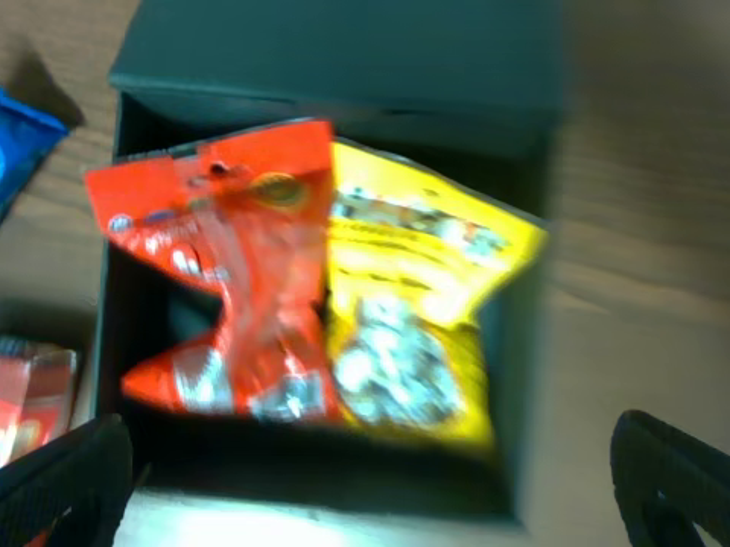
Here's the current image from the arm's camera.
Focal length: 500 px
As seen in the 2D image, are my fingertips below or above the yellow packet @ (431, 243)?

below

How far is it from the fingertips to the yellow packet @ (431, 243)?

roughly 16.4 cm

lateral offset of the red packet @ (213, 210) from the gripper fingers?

left 7.0 cm

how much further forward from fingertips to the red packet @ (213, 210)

roughly 14.5 cm

